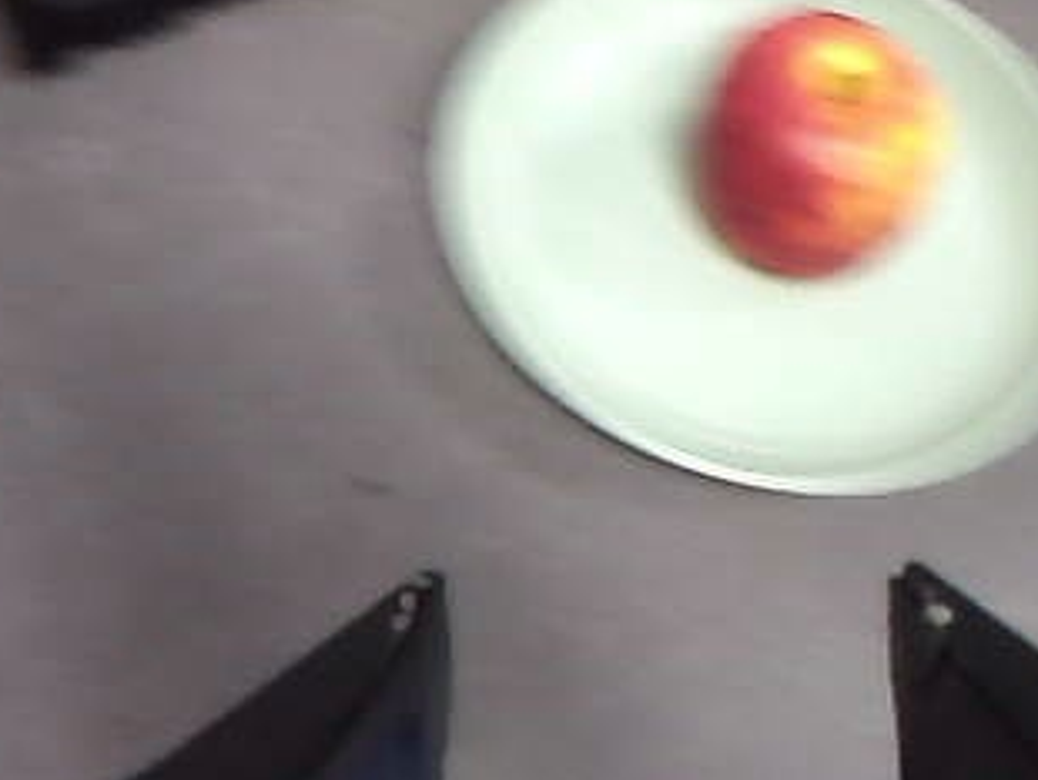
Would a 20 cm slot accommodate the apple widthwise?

Yes.

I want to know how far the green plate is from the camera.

45.6 cm.

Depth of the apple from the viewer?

43.2 cm.

